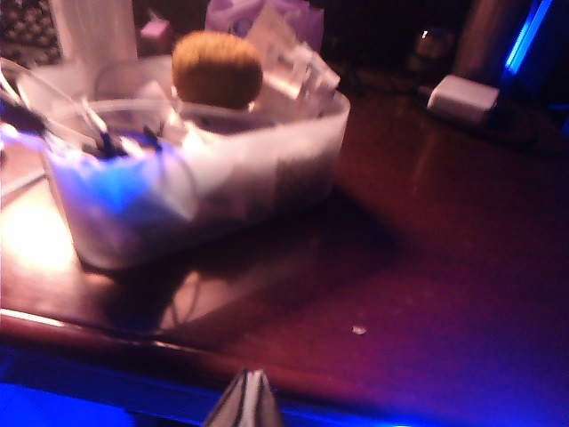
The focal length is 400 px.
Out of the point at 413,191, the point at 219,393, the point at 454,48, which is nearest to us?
the point at 219,393

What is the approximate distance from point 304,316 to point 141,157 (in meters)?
0.140

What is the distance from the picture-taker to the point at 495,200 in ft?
1.298

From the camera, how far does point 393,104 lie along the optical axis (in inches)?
21.61

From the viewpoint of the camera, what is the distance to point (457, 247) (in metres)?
0.334

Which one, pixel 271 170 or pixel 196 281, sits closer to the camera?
pixel 196 281

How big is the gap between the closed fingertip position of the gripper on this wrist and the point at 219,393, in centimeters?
15.0

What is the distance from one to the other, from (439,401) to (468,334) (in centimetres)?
5.7

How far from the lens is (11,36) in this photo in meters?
0.482

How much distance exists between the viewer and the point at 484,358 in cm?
25.5

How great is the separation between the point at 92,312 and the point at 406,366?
193mm

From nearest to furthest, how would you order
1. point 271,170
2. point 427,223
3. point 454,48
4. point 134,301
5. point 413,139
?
point 134,301 < point 271,170 < point 427,223 < point 413,139 < point 454,48

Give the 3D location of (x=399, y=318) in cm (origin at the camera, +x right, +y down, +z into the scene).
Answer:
(7.2, 7.0, 27.0)

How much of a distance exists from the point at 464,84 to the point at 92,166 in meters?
0.508

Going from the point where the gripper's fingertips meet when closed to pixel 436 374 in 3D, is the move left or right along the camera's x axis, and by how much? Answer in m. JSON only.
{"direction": "right", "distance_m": 0.096}

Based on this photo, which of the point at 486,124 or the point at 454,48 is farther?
the point at 454,48

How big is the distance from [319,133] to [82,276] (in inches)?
7.57

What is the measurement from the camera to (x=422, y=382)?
0.237m

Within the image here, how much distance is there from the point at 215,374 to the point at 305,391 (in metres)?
0.051

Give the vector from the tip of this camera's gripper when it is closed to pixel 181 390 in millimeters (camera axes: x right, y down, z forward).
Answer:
(-53, 62, 135)

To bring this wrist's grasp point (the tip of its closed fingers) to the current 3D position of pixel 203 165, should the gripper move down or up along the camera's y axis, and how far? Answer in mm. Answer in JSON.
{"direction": "up", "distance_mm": 69}

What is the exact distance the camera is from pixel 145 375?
8.99 inches

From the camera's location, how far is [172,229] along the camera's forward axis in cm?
27.6

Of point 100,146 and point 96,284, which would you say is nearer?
point 100,146

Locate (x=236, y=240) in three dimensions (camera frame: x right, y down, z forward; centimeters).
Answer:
(-4.3, 2.0, 30.8)

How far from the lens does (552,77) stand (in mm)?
842

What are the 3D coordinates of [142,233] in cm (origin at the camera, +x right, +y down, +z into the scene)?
(-9.7, 1.2, 26.4)
